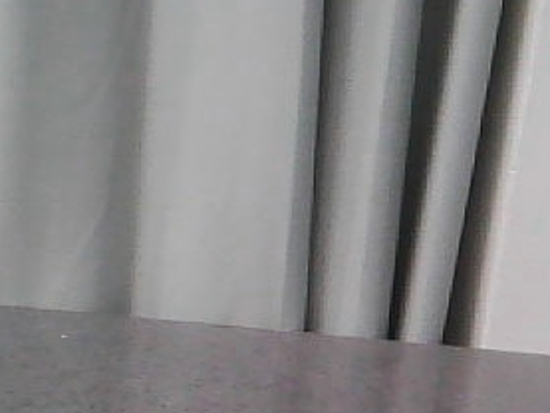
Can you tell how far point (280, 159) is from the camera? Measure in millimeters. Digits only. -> 751
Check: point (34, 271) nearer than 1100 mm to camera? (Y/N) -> Y
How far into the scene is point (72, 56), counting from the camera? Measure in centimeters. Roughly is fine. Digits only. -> 74
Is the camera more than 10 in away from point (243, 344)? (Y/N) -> Y
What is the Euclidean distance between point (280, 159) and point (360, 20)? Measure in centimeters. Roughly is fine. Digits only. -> 12
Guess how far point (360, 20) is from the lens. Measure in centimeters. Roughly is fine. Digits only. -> 75
